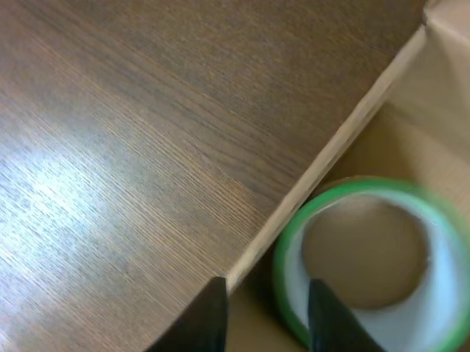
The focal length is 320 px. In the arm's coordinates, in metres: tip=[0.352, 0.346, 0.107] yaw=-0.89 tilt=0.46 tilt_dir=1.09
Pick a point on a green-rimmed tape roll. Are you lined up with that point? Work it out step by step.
Green-rimmed tape roll: at (424, 324)
Spot straight below the gripper: (295, 240)
Gap right in the image ≈ 0.068 m
Gap up in the image ≈ -0.046 m
Image right, in the arm's axes = (cos(yaw), sin(yaw)) = (cos(-0.89), sin(-0.89)) = (0.629, -0.777)
Image up, in the arm's axes = (-sin(yaw), cos(yaw)) = (0.777, 0.629)
Move = gap right × image right + gap up × image up = 0.068 × (0.629, -0.777) + (-0.046) × (0.777, 0.629) = (0.007, -0.082) m
Goal = tip + move = (0.352, 0.346) + (0.007, -0.082) = (0.359, 0.264) m
Distance to move = √(0.007² + (-0.082)²) = 0.082 m
Lined up (within 0.02 m)? 0.082 ≥ 0.02, so no
